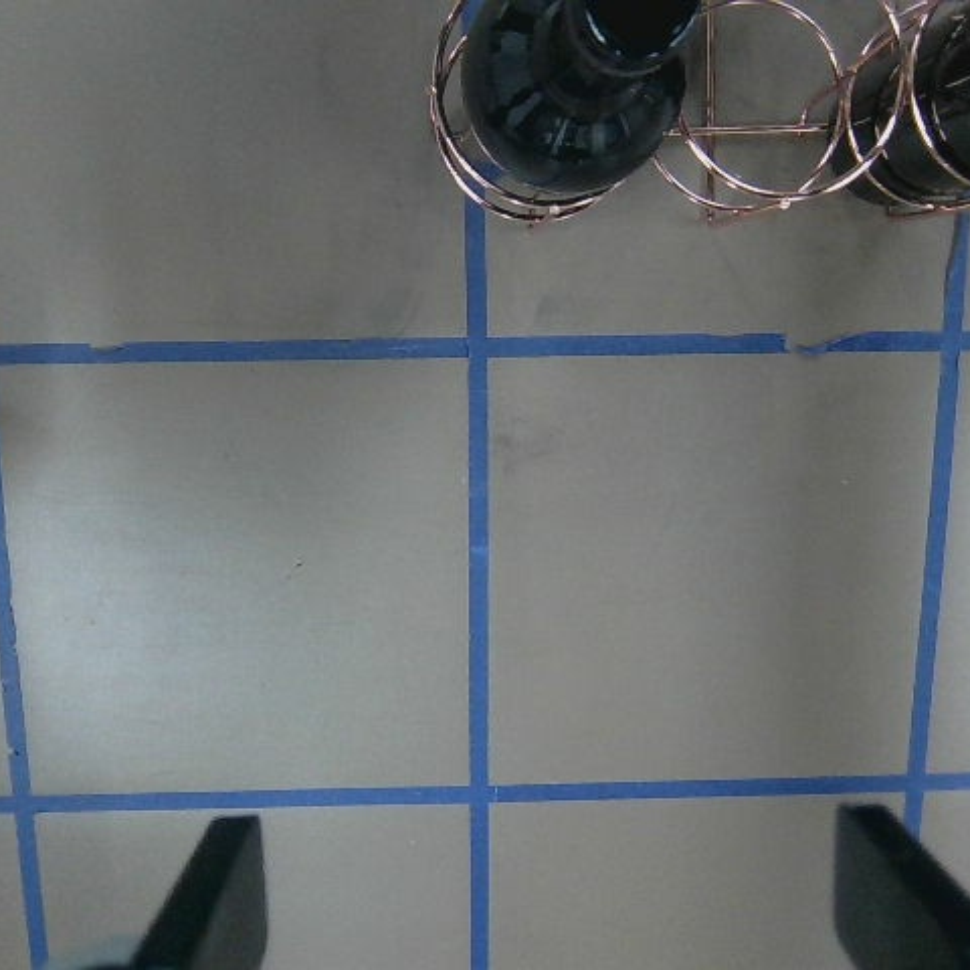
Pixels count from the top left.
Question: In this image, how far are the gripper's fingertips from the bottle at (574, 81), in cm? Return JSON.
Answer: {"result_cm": 19.5}

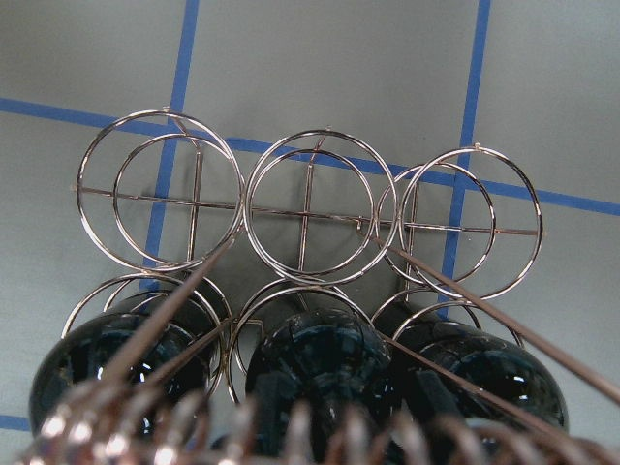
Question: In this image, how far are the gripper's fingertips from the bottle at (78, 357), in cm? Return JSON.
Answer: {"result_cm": 11.4}

